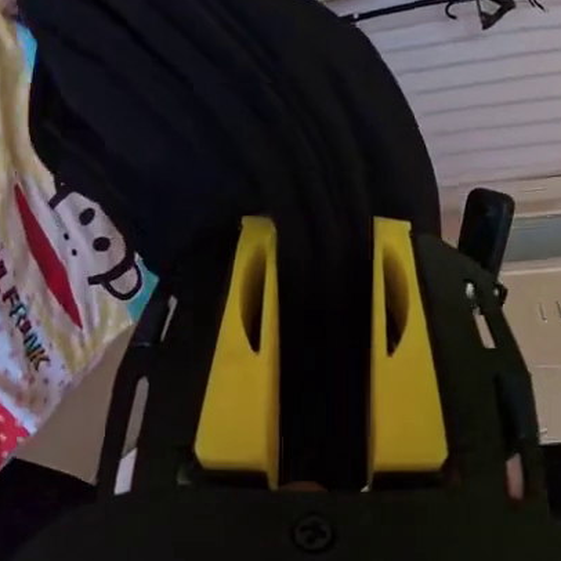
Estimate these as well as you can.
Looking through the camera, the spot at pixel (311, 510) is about 5.4 centimetres away.
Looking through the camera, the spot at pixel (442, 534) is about 4.8 centimetres away.
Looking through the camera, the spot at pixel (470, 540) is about 4.6 centimetres away.
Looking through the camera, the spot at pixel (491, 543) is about 4.5 centimetres away.
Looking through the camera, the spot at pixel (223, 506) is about 5.5 centimetres away.
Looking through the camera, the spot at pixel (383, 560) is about 4.7 centimetres away.
